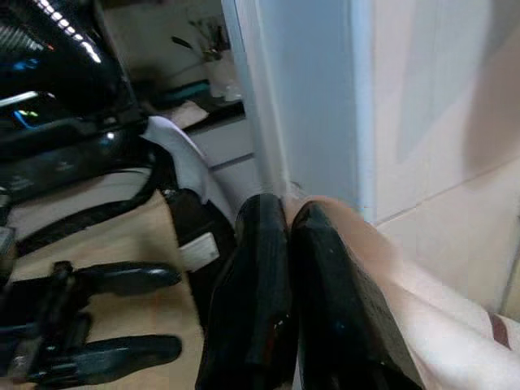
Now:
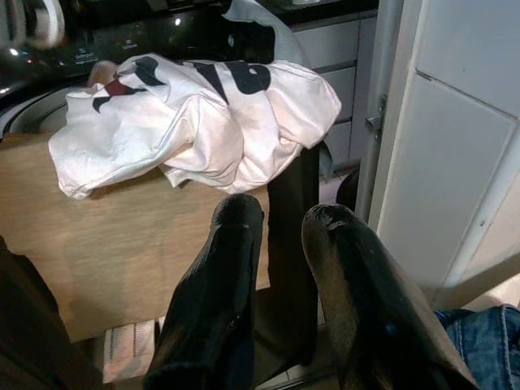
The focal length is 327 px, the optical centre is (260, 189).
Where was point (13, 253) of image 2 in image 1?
out of view
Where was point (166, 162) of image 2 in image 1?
hidden
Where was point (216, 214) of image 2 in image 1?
on the gripper
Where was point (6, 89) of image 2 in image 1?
out of view
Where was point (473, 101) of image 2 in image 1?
hidden
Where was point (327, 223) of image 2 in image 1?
on the gripper
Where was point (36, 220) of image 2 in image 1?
out of view
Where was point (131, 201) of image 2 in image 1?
hidden
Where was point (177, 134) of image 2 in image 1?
hidden
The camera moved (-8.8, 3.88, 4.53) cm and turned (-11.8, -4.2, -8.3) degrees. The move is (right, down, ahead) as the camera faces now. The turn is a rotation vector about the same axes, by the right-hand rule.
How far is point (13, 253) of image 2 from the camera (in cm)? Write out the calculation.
In image 1: out of view, so can't triangulate
Estimated depth ≈ 41.3 cm
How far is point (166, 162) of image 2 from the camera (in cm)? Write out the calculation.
In image 1: hidden, so can't triangulate
Estimated depth ≈ 34.0 cm
